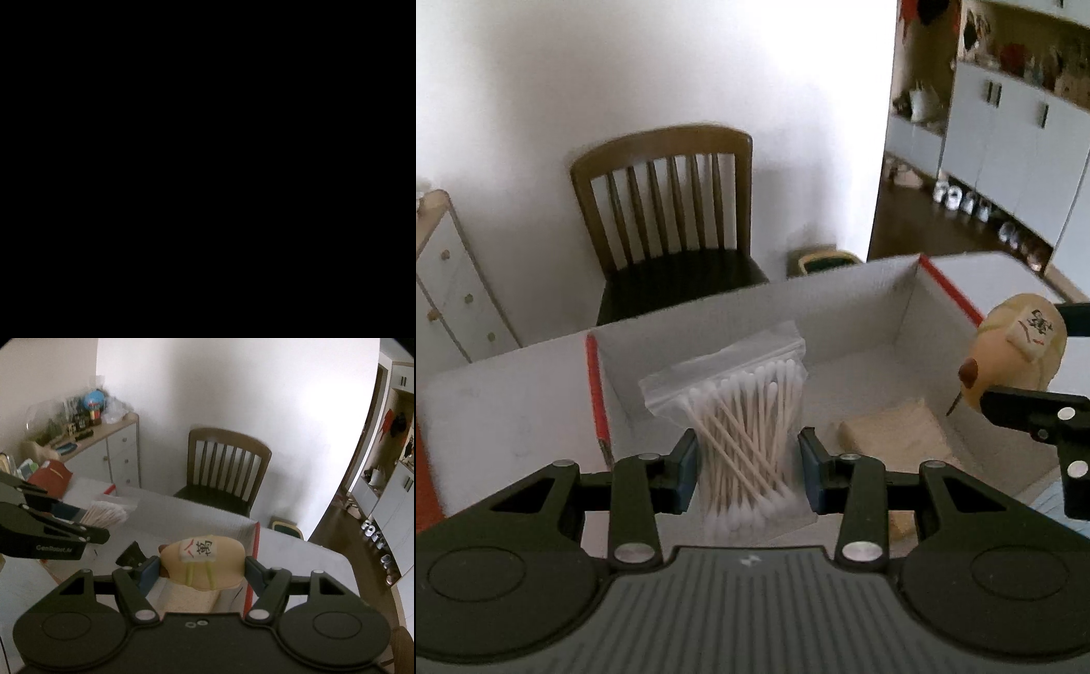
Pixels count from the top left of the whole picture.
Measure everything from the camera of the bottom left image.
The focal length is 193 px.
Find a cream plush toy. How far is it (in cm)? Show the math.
Position in the image: (204, 560)
Edge pixels: (162, 566), (244, 561)
Span in the image = sqrt((244 - 162)^2 + (566 - 561)^2) = 82 px
Real span: about 6.0 cm
Depth = focal length * real span / span in the image = 193 * 6.0 / 82 = 14.1 cm
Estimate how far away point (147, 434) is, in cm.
108.1
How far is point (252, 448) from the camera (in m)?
0.931
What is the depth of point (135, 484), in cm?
123.5
